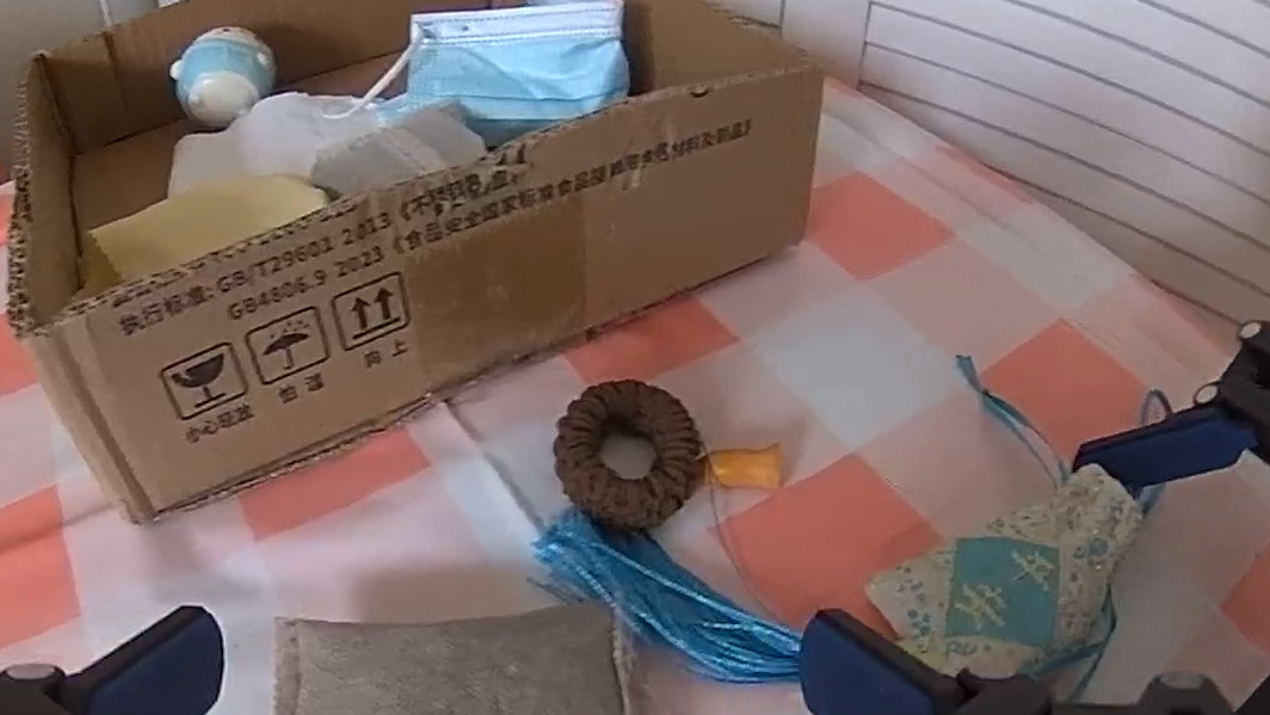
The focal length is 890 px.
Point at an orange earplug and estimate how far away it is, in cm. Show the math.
Position in the image: (748, 464)
Edge pixels: (702, 473), (785, 466)
Size in pixels = √((785 - 702)² + (473 - 466)²) = 83 px
True size ≈ 2.3 cm
Distance = focal length · true size / size in pixels = 890 · 2.3 / 83 = 24.7 cm
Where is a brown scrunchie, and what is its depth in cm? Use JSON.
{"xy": [627, 450], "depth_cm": 25.6}
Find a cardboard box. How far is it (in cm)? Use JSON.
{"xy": [523, 272], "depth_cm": 25.4}
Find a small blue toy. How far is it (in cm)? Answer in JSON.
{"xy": [220, 73], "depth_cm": 35.9}
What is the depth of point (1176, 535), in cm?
21.3
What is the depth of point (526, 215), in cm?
24.1
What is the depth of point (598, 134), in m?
0.235
